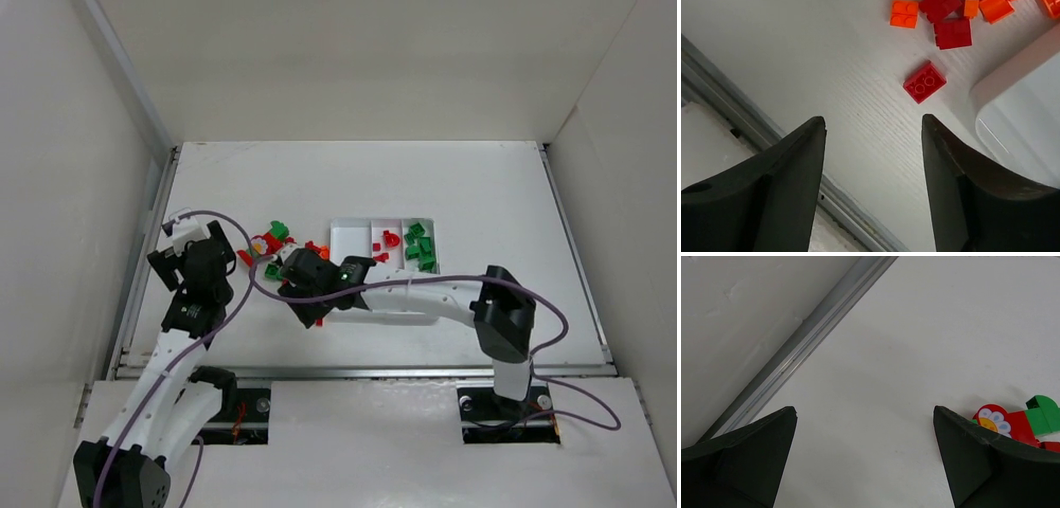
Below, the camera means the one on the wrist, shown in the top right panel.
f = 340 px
Query: How far left/right must the TCP travel to sit in line with the single red brick located at (923, 81)? Use a full sentence.
Result: The left/right gap between the gripper fingers and the single red brick located at (923, 81) measures 31 mm right.
